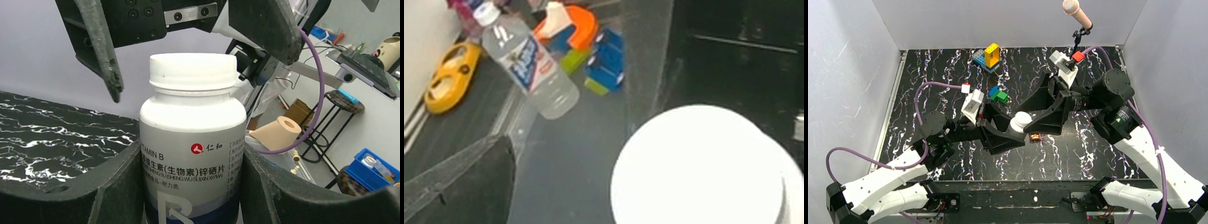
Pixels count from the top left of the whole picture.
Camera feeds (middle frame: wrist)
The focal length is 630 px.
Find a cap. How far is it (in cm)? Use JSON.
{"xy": [702, 194], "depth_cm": 13.8}
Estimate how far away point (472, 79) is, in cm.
271.7
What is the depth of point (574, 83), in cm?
97.8
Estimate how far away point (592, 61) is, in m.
0.896
